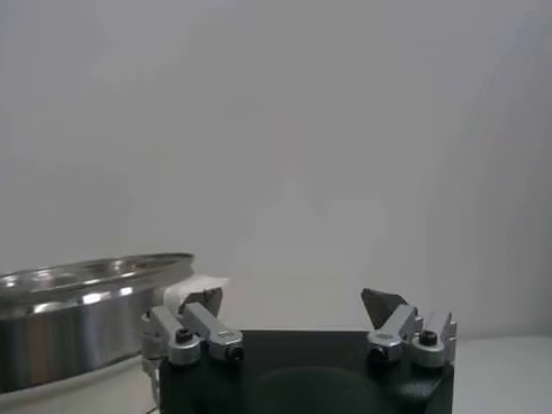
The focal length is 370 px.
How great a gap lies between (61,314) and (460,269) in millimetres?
575

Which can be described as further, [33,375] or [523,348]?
[523,348]

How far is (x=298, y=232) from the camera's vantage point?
0.65 meters

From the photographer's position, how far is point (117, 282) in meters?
0.32

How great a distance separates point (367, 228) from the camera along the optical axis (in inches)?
24.80

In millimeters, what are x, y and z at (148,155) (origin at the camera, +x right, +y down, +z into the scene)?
(-241, -97, 697)

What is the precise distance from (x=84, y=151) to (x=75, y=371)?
1.764ft

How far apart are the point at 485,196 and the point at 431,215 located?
0.300ft

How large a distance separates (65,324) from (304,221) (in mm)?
423

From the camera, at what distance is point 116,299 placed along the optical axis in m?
0.31

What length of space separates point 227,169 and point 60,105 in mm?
375

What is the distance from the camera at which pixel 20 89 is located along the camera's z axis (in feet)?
2.45

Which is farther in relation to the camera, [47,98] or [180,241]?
[47,98]

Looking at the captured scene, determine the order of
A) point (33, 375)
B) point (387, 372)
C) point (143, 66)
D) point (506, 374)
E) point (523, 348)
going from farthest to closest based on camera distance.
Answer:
point (143, 66) → point (523, 348) → point (506, 374) → point (33, 375) → point (387, 372)

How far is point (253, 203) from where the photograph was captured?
0.66 metres

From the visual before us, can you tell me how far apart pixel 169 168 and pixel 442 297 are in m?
0.53

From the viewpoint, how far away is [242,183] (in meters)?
0.67

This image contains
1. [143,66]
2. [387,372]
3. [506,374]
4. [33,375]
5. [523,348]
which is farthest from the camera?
[143,66]

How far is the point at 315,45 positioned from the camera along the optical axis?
25.37 inches

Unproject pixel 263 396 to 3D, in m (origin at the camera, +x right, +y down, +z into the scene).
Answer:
(-0.004, 0.065, 0.125)

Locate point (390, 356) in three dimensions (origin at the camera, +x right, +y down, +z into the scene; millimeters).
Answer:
(46, 59, 145)

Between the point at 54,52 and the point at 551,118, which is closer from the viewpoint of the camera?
the point at 551,118

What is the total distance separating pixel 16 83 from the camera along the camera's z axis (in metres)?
0.75
